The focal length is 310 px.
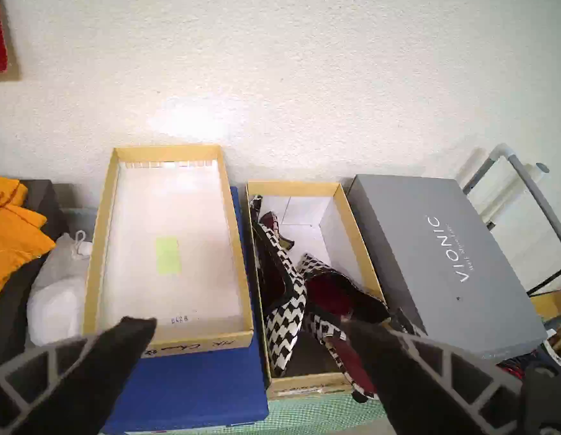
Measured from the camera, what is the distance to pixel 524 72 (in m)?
0.42

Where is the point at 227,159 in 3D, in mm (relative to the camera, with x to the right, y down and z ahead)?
(-79, -90, 478)

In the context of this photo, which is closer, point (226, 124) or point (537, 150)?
point (226, 124)

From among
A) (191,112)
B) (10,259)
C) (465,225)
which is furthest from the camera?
(465,225)

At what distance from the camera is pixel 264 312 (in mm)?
344

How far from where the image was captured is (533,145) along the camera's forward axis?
1.794 feet

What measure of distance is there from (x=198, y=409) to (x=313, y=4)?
0.42 metres

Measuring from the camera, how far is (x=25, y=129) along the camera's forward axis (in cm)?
37.1

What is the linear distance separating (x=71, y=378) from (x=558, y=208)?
1.03m

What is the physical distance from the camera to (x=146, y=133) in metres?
0.42

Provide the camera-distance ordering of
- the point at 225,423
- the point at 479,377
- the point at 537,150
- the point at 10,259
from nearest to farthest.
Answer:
the point at 479,377 → the point at 225,423 → the point at 10,259 → the point at 537,150

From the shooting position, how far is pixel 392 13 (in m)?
0.35

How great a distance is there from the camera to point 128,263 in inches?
12.81

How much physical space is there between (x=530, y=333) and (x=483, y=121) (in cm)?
32.9

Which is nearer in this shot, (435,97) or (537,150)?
(435,97)

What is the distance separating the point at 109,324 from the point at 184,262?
0.331ft

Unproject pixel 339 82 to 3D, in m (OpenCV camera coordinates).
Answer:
(0.078, -0.174, 0.407)

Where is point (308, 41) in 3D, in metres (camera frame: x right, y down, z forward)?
(0.034, -0.204, 0.360)

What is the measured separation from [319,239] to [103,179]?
364mm

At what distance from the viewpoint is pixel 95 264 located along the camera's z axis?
29.2cm

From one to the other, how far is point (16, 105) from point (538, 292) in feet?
6.11

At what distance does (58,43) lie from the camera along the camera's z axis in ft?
0.99

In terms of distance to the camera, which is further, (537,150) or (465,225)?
(537,150)
